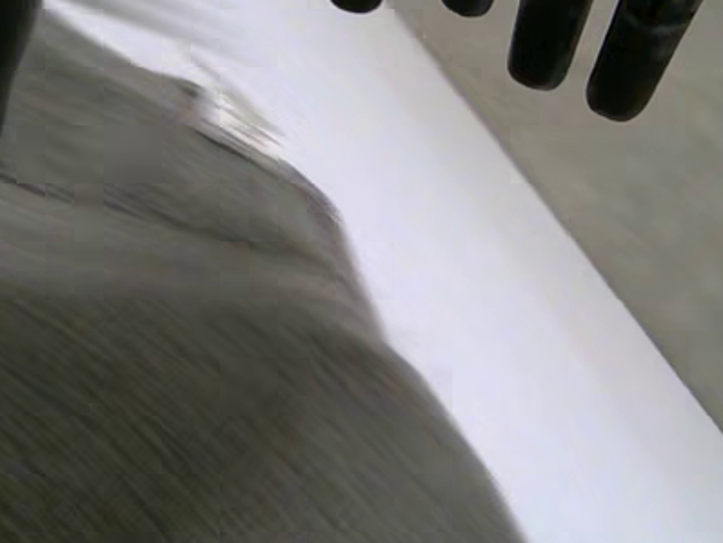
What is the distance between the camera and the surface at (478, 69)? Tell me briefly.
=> About 71.0 cm.
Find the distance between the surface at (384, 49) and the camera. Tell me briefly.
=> The camera is 65.4 cm from the surface at (384, 49).
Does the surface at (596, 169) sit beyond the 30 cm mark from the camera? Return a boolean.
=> true
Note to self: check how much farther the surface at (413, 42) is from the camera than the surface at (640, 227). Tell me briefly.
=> Estimated 12.8 cm.
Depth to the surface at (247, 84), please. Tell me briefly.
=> 42.9 cm from the camera.
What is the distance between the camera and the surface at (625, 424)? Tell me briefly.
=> Looks like 44.9 cm.
